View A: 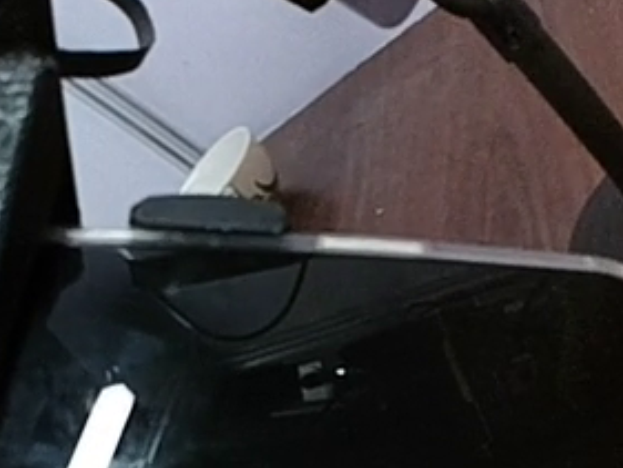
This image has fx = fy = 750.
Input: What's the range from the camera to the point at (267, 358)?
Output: 11 cm
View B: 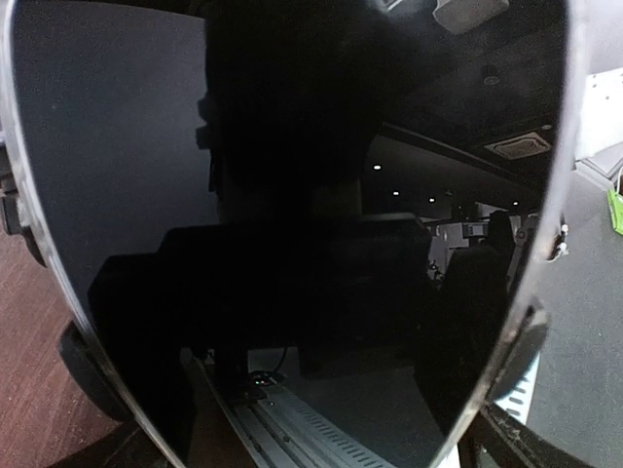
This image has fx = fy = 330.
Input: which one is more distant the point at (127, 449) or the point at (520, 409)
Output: the point at (520, 409)
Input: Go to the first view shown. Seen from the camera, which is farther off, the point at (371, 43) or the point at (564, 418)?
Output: the point at (371, 43)
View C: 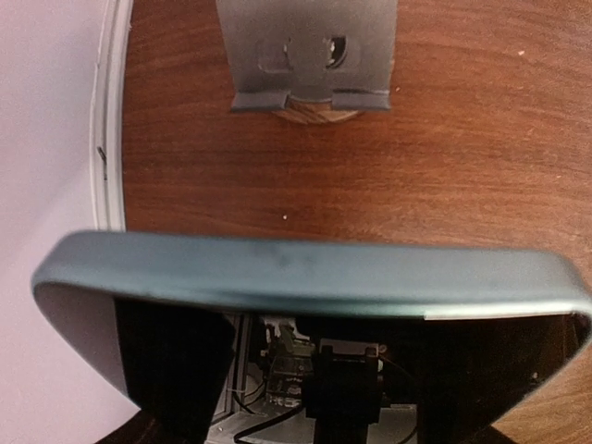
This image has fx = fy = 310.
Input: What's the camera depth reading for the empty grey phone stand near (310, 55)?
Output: 11 cm
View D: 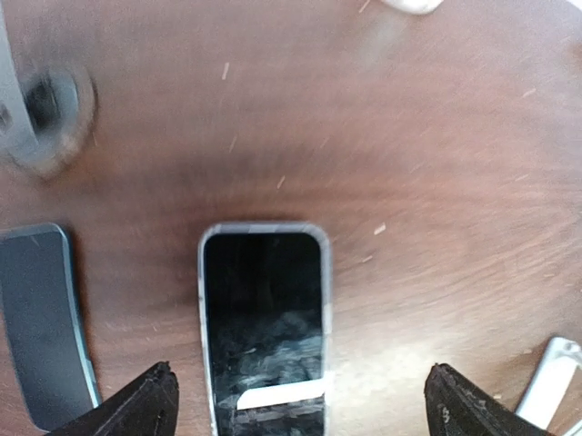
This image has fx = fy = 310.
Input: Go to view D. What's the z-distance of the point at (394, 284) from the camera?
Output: 20 cm
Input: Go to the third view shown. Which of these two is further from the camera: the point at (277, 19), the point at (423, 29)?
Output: the point at (423, 29)
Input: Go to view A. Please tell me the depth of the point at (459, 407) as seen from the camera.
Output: 11 cm
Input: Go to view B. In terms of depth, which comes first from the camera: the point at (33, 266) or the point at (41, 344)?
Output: the point at (41, 344)
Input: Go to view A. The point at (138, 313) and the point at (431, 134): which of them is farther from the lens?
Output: the point at (431, 134)
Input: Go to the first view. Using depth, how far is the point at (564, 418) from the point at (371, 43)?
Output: 72 cm
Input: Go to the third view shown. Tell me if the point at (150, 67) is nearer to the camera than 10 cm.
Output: no
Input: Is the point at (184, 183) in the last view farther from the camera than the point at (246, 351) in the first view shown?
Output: yes
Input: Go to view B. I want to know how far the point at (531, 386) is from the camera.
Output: 25 cm
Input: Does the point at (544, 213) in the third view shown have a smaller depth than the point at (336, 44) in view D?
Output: yes
